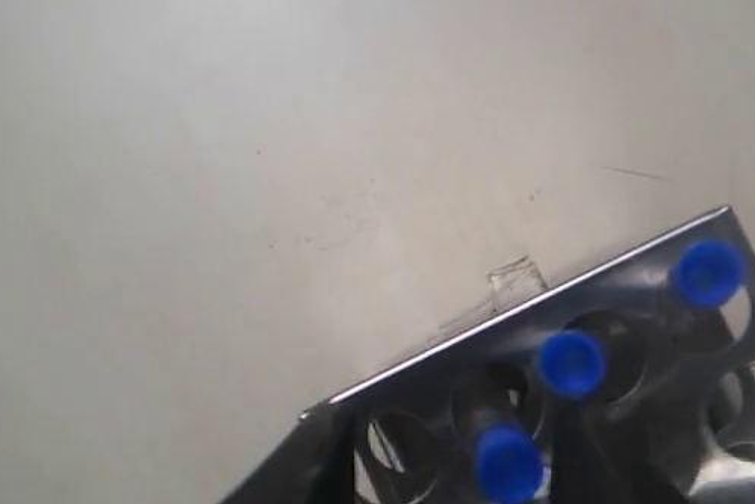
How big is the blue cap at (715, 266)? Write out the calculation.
True size: about 1.3 cm
Endpoints: (683, 299), (734, 247)
Size in the image = sqrt((734 - 683)^2 + (299 - 247)^2) = 73 px
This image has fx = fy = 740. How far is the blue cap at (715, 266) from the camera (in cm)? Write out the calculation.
Distance from the camera = focal length * true size / size in the image = 740 * 1.3 / 73 = 13.2 cm
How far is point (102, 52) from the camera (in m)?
0.264
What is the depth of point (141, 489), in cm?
25.1
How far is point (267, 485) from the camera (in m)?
0.088
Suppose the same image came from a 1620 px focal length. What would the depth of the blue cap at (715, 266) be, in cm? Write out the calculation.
Distance from the camera = focal length * true size / size in the image = 1620 * 1.3 / 73 = 28.8 cm
